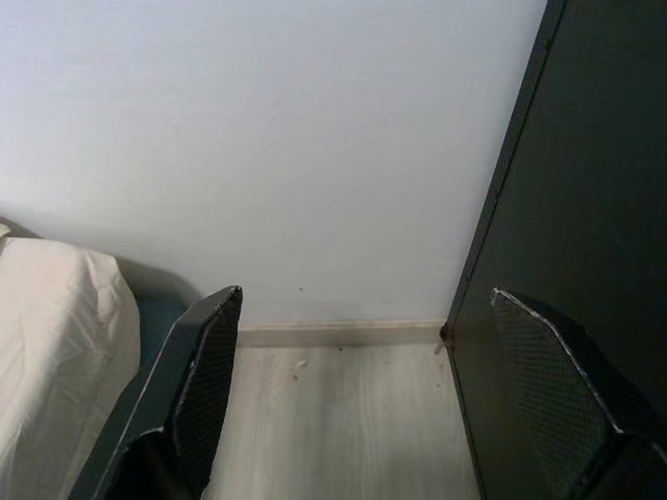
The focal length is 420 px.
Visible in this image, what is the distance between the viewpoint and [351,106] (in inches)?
17.56

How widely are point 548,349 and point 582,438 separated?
0.017m

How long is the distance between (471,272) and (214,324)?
0.582 m

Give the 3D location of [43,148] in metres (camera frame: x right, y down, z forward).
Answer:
(-0.335, -0.115, 0.489)

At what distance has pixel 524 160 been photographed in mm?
428

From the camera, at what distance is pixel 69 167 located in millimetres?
511

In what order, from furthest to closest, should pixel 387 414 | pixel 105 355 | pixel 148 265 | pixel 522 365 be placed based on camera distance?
pixel 387 414, pixel 148 265, pixel 105 355, pixel 522 365

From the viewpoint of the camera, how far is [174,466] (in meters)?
0.069

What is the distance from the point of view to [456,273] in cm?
68.1

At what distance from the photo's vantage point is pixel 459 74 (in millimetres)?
417

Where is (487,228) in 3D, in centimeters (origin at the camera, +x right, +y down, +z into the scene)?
(19.5, -2.5, 54.6)

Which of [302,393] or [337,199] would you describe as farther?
[302,393]

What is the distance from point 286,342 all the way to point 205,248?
0.989 ft

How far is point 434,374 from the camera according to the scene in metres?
0.811

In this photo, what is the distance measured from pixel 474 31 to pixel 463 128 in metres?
0.105

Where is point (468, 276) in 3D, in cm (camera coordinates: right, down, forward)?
(20.0, 4.2, 63.7)

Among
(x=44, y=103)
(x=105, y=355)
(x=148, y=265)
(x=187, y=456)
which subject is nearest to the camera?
(x=187, y=456)

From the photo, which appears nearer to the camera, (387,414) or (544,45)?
(544,45)

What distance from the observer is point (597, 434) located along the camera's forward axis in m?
0.069

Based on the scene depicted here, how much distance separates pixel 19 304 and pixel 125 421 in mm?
540

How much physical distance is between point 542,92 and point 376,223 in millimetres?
263

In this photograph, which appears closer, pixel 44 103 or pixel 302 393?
pixel 44 103

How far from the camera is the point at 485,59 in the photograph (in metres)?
0.405
